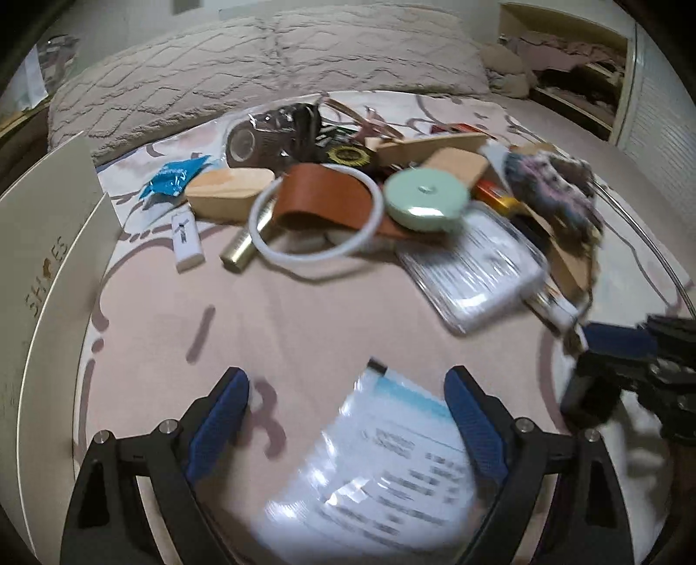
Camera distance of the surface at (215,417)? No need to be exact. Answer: 0.08 meters, roughly.
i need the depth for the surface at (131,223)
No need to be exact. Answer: Approximately 0.20 meters.
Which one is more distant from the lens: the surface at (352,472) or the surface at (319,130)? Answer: I think the surface at (319,130).
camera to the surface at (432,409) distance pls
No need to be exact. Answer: Somewhere near 0.10 meters.
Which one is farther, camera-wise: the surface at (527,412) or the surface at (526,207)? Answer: It would be the surface at (526,207).
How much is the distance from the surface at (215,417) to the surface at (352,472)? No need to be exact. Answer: My estimate is 0.05 meters.
